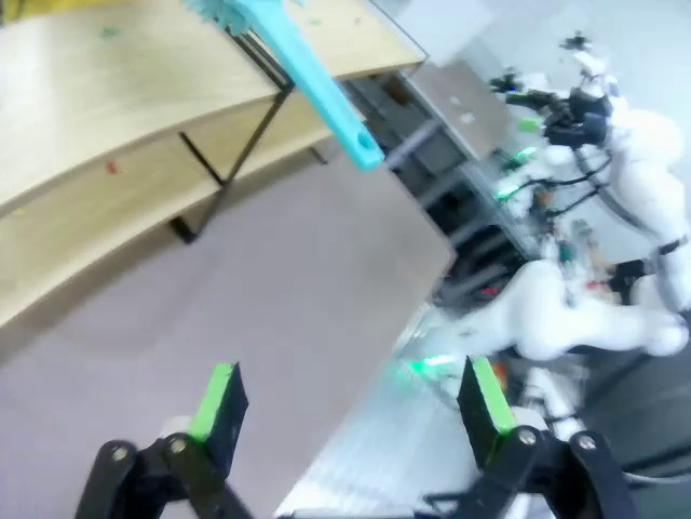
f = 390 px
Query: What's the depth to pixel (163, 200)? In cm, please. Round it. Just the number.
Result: 45
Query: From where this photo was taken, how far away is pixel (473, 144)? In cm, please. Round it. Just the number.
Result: 181
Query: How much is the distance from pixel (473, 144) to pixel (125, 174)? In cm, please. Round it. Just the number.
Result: 172
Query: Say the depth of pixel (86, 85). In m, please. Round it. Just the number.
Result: 0.24
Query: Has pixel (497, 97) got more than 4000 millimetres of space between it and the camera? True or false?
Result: false
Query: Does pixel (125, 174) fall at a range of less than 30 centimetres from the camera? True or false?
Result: false
